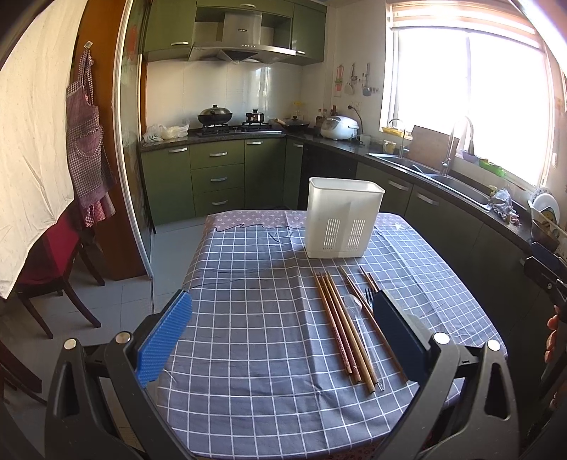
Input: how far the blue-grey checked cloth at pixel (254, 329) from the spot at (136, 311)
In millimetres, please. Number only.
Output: 1156
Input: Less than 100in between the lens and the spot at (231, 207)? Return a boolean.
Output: True
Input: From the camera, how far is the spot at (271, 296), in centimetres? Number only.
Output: 35.8
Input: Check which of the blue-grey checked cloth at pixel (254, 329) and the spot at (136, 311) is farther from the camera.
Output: spot at (136, 311)
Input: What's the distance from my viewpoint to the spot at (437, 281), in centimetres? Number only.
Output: 39.1
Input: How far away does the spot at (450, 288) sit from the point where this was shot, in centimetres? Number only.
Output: 36.9
